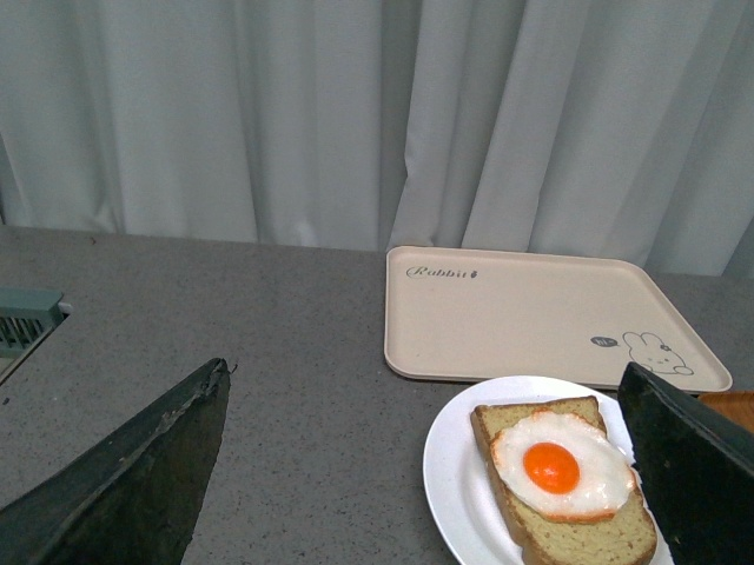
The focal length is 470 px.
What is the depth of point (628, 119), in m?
0.584
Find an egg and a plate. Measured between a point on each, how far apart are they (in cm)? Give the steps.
Egg: pixel (560, 470), depth ≈ 35.1 cm
Plate: pixel (454, 472), depth ≈ 37.3 cm
Difference in the image plane ≈ 7.7 cm
Depth difference = 37.3 − 35.1 = 2.2 cm
Straight-line distance = √(difference in the image plane² + depth difference²) = √(7.7² + 2.2²) = 8.0 cm
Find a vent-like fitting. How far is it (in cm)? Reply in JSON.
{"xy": [24, 321], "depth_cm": 53.3}
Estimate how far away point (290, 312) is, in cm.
57.0
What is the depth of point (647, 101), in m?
0.571
